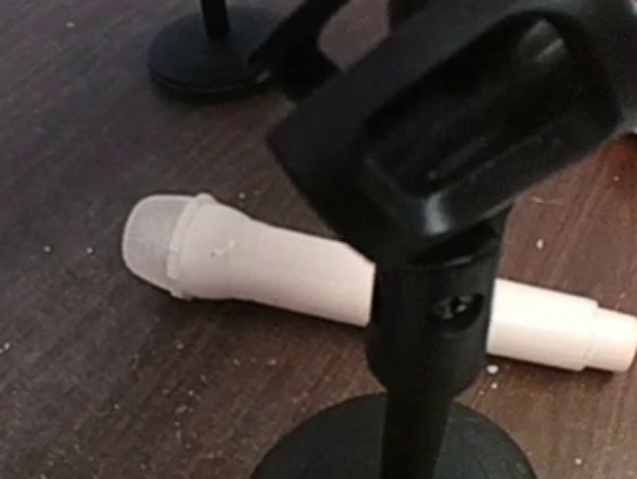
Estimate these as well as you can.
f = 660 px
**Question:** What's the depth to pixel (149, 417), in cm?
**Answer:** 27.0

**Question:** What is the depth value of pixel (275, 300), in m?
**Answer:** 0.287

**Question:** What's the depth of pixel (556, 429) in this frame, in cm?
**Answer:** 25.8

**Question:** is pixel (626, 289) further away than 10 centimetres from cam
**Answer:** yes

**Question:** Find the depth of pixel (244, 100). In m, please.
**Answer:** 0.422

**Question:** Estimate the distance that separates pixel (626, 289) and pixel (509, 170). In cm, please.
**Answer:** 26.3

